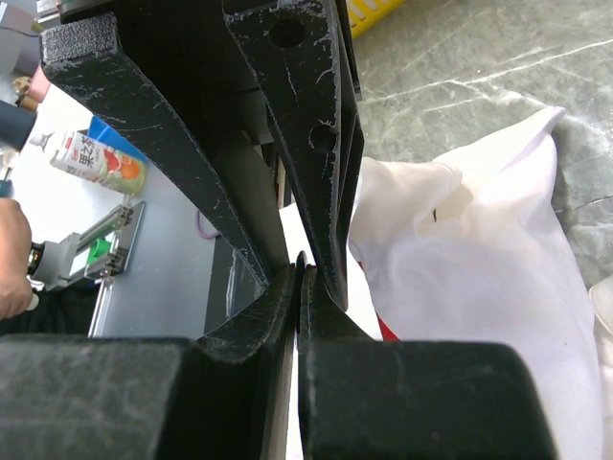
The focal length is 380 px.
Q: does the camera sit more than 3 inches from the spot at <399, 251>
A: yes
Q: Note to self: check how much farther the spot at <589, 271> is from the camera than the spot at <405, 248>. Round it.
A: Depth difference is 3 inches.
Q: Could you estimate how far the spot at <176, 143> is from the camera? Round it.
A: About 4 inches from the camera.
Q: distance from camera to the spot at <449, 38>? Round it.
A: Estimated at 15 inches.
